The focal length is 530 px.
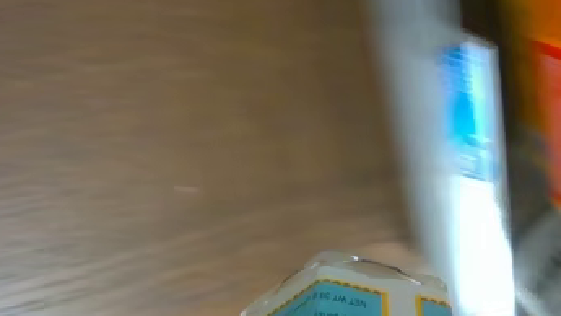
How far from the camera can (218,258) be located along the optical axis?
0.833 feet

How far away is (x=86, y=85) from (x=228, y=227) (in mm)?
84

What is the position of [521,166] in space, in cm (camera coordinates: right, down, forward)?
(11.7, 0.4, 24.2)

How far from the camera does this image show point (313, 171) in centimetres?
24.0

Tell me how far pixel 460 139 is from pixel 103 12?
0.458 ft

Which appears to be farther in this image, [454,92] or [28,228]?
[28,228]

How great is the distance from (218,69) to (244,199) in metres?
0.060

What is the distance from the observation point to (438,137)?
178 millimetres

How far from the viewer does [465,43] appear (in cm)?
16.6

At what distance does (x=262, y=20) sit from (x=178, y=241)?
0.107m

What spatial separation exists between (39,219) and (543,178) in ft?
0.759

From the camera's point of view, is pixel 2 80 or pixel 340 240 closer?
pixel 2 80

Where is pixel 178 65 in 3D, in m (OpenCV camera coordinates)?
(-0.039, -0.036, 0.218)

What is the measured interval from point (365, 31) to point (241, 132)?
0.220ft

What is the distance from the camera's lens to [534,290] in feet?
0.766

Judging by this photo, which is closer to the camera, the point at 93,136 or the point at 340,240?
the point at 93,136

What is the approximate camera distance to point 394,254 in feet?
0.852

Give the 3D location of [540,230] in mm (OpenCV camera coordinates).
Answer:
(130, 36, 248)

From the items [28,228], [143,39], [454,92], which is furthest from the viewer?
[28,228]

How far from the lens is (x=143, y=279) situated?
0.841 ft

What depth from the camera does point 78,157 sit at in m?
0.230

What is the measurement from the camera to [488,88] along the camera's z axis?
0.172 metres

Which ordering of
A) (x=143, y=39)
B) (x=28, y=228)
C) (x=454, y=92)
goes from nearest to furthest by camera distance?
(x=454, y=92)
(x=143, y=39)
(x=28, y=228)
